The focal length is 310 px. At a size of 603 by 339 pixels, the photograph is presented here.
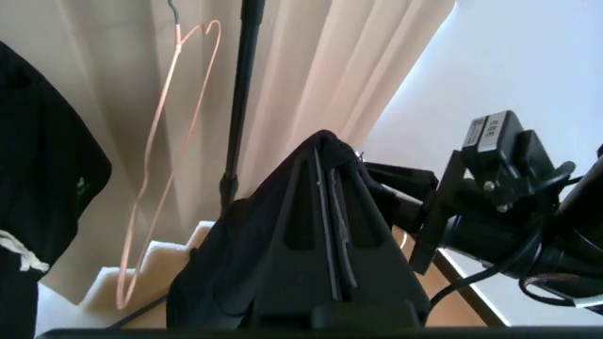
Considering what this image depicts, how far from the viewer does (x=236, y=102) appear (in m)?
0.41

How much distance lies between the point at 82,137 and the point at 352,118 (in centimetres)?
101.8

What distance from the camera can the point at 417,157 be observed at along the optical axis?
140.2 cm

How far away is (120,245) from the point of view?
108.6cm

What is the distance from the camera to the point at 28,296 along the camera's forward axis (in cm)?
46.0

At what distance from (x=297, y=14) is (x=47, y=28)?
1.568 ft

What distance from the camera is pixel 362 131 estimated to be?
5.024 feet

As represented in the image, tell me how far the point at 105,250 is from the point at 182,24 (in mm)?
844

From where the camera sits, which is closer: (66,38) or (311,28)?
(66,38)

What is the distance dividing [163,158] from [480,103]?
1066 millimetres

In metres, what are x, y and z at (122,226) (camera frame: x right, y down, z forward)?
(-0.579, 0.191, 1.000)

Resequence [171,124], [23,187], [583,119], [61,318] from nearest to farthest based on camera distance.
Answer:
[23,187] < [171,124] < [583,119] < [61,318]

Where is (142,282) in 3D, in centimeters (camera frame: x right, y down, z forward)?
(-61.5, 44.8, 120.0)

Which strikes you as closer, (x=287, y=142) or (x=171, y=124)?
(x=171, y=124)

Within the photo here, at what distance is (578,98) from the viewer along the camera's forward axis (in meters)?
0.88

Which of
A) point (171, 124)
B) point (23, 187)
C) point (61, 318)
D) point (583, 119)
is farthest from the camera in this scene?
point (61, 318)

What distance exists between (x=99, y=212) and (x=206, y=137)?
1.194 ft

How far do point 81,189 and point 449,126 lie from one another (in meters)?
1.22

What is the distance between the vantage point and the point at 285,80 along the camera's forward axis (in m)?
0.88

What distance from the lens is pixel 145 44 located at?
53.3cm

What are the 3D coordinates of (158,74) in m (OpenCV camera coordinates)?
(-0.268, -0.178, 0.585)

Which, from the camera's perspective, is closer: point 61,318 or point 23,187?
point 23,187

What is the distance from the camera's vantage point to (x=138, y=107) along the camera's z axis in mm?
650
